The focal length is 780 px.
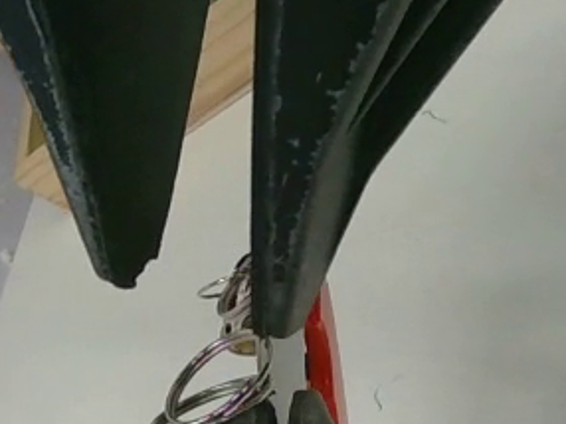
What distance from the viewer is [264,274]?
0.107 metres

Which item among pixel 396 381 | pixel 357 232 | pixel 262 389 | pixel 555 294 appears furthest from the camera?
pixel 357 232

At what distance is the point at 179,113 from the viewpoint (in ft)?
0.419

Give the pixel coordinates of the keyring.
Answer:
(208,387)

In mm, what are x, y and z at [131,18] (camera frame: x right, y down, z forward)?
(-20, -25, 107)

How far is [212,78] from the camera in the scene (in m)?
0.473

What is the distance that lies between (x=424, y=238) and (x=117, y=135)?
24.6cm

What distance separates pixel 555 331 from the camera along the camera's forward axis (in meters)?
0.280

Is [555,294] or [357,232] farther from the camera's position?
[357,232]

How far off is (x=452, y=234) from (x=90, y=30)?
9.99 inches

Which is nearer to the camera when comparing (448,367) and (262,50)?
(262,50)

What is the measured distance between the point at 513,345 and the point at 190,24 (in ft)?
0.688

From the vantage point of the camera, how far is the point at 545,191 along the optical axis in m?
0.309

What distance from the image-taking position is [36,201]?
631 millimetres

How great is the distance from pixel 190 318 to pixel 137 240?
314 millimetres

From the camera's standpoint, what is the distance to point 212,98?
19.15 inches

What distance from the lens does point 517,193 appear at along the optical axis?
0.317 metres

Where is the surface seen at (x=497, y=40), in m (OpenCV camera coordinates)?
(0.097, -0.077, 0.359)
